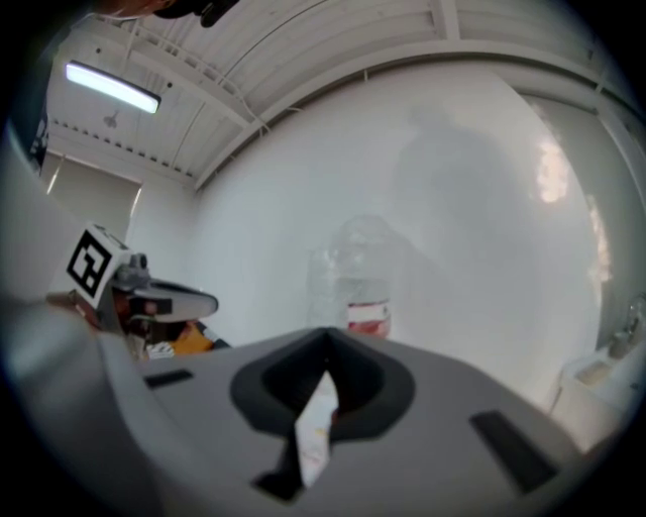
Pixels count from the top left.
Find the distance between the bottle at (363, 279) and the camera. 35.3 cm
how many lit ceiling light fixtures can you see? Just one
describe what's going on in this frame A fisheye view looks over a grey gripper with a dark centre opening and a pale strip sticking out of it. Beyond it is a clear plastic container with a red and white label in front of a plain white wall. A black and white square marker is on the left, and a lit light fixture hangs from the white ceiling.
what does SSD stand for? Solid-state drive
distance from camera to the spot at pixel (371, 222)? 39.9 cm
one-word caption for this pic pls Gripper
